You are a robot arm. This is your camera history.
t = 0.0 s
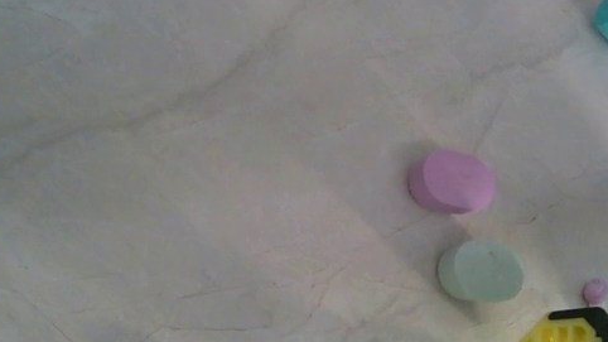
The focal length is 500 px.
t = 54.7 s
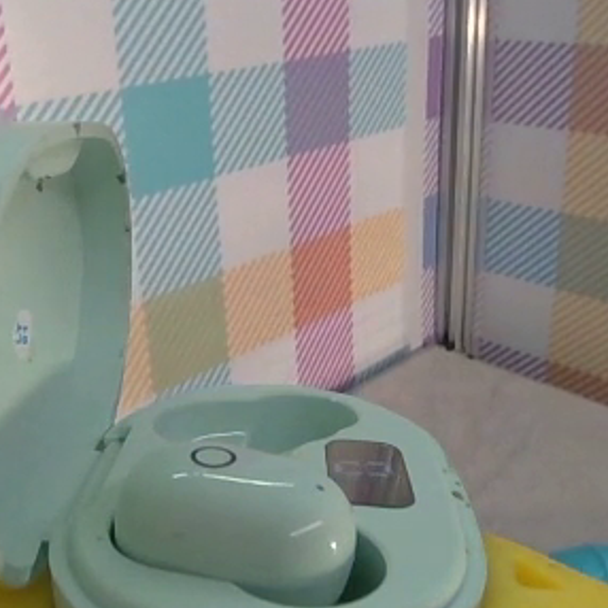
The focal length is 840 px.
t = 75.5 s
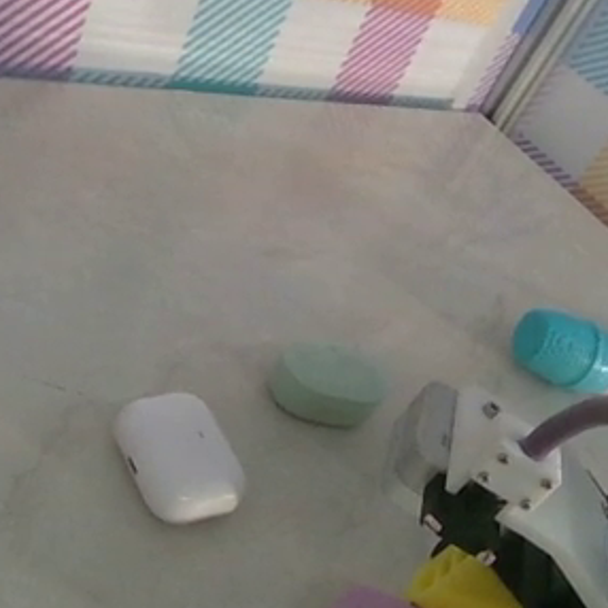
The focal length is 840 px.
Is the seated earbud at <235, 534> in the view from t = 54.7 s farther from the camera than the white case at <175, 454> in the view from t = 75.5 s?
No.
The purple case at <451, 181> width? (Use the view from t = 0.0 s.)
4.3 cm.
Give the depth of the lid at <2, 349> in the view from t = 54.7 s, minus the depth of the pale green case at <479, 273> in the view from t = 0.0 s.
-24.2 cm.
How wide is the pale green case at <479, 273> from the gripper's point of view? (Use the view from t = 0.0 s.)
4.0 cm.
